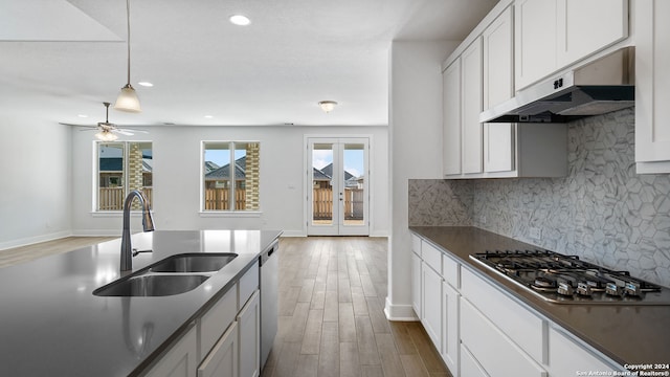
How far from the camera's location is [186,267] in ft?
6.72

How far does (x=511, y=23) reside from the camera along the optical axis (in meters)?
2.04

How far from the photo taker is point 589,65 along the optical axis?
1225 mm

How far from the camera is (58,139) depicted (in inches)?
321

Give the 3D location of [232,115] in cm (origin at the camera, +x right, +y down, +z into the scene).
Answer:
(-213, -151, 721)

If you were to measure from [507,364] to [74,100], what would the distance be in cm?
709

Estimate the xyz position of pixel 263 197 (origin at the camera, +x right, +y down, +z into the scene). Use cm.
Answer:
(-177, 22, 854)

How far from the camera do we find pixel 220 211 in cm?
865

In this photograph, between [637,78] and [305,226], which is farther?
[305,226]

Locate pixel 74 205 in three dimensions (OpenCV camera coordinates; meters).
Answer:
(-6.45, 0.43, 8.59)

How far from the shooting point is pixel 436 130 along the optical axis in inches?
130

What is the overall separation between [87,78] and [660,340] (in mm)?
5868

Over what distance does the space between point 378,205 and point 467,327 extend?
665cm

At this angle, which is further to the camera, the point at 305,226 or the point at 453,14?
the point at 305,226

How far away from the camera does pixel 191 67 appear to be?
13.8ft

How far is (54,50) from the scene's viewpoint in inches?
144

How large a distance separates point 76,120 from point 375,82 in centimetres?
710

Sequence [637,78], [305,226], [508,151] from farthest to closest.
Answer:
[305,226], [508,151], [637,78]

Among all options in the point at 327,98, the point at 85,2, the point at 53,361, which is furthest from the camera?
the point at 327,98

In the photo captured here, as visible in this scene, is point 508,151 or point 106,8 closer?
point 508,151

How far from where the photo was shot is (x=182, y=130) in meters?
8.52

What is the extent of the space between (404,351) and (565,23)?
93.2 inches

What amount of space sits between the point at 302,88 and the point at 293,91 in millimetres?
227
